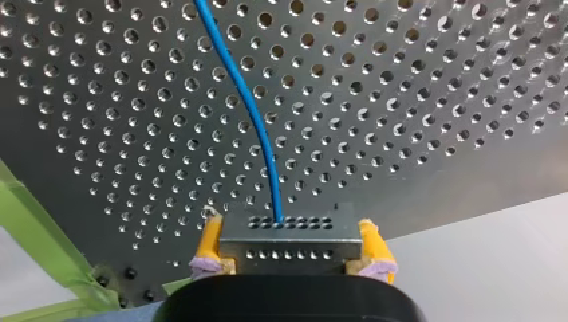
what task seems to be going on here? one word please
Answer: threading
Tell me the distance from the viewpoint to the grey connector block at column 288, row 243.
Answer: Around 4.4 in
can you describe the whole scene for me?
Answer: a blue cable runs down over a dark metal panel covered in rows of round holes, ending at a grey metal piece with small holes in it. there are yellow-orange pieces with pale purple ends on either side of the grey piece, and a black rounded shape at the bottom edge. some green tape is on the left, and the background at the lower right is a plain light grey.
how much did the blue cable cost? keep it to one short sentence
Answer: i can't tell the cable's price from a photo.
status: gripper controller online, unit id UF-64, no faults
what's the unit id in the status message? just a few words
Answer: it's UF-64
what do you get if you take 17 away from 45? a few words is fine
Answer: that's 28
